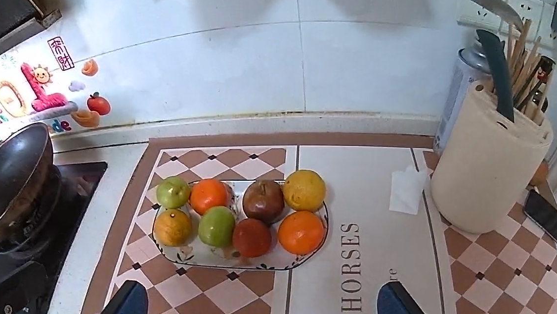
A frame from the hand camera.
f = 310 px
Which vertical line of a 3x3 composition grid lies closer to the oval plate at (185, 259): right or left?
left

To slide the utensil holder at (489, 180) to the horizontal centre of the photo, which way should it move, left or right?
left

